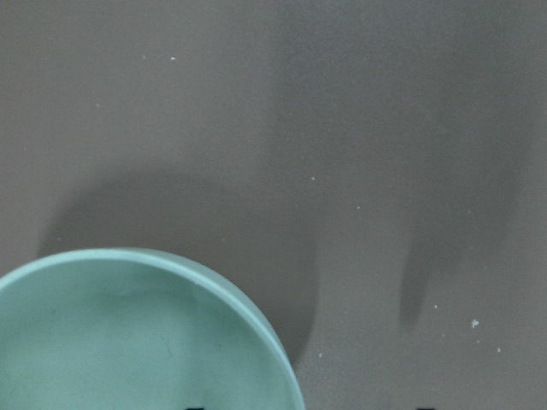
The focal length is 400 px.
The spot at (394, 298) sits 18.4 centimeters from the camera.
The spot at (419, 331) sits 18.5 centimeters from the camera.
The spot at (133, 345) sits 18.9 centimeters from the camera.
